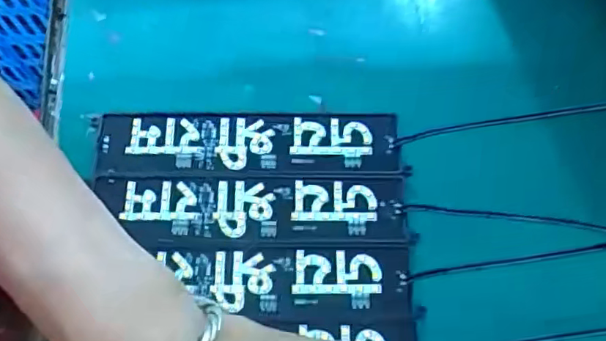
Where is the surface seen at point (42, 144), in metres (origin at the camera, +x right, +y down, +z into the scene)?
(-0.128, -0.013, 0.273)

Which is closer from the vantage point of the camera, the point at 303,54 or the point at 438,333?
the point at 438,333

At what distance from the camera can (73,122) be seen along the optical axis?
32.2cm

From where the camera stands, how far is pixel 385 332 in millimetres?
285

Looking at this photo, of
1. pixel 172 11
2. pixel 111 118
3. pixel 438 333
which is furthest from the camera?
pixel 172 11

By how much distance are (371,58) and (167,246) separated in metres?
0.17

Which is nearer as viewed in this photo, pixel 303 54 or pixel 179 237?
pixel 179 237

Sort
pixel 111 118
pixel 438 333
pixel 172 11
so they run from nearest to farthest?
pixel 438 333 → pixel 111 118 → pixel 172 11

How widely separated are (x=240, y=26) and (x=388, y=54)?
0.10m

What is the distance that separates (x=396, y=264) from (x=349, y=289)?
0.094 feet

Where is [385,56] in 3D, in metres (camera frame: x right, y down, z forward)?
(0.051, -0.071, 0.345)

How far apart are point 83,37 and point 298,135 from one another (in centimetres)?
15.3

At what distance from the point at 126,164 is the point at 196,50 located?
0.284 ft

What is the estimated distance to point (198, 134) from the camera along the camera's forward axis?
1.053ft

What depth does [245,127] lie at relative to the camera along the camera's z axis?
323 millimetres

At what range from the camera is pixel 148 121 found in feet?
1.07

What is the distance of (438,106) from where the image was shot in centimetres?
33.2

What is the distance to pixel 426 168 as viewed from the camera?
32.0 centimetres

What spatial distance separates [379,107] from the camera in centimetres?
33.1

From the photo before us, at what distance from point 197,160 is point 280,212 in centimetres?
5.6

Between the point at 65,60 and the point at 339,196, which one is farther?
the point at 65,60

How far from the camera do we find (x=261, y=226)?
30.3 cm

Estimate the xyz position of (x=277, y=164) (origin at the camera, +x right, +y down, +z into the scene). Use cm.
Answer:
(-1.5, -0.3, 31.5)
